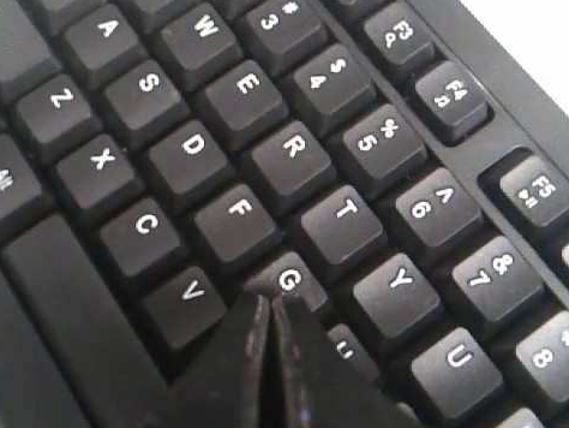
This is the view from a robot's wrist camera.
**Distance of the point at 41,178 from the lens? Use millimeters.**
134mm

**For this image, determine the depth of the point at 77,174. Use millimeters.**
133mm

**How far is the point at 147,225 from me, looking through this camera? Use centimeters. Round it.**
13cm

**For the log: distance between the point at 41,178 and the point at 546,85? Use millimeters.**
129mm

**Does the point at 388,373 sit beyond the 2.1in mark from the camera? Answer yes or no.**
yes

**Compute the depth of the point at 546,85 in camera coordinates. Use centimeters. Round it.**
16cm

